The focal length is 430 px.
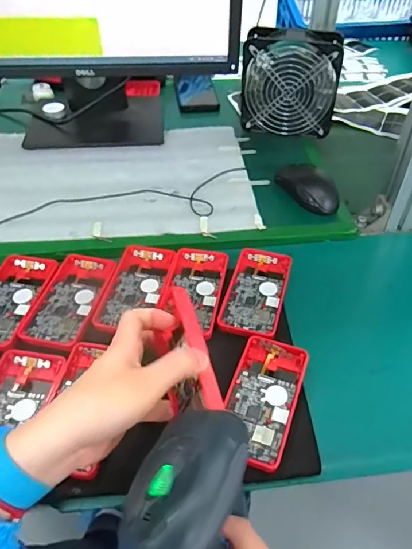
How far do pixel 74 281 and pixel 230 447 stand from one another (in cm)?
30.5

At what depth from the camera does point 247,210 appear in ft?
1.926

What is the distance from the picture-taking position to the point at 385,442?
1.481 ft

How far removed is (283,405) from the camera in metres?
0.382

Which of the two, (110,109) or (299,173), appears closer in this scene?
(299,173)

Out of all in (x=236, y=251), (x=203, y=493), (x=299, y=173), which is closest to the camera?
(x=203, y=493)

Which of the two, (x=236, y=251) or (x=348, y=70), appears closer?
(x=236, y=251)

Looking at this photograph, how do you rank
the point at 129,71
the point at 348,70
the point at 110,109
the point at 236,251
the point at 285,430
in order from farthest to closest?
the point at 348,70
the point at 110,109
the point at 129,71
the point at 236,251
the point at 285,430

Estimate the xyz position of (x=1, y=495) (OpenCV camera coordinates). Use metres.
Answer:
(-0.129, 0.140, 0.278)

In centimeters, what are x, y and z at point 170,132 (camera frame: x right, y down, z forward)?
(-5.8, -23.7, 73.7)

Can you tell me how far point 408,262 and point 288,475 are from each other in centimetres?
35.8

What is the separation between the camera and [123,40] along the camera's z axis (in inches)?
26.09

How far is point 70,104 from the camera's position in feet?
2.573

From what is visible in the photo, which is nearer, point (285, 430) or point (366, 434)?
point (285, 430)

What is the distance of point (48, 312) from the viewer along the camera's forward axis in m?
0.467

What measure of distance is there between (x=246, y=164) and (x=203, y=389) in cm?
45.5

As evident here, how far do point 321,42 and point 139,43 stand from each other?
276 millimetres

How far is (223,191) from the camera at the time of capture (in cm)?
61.9

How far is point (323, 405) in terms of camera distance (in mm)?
511

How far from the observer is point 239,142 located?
71.4 cm

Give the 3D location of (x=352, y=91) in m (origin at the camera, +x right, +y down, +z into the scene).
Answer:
(0.310, -0.387, 0.910)

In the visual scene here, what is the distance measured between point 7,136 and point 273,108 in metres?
0.440

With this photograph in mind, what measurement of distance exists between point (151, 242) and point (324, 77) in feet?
1.285
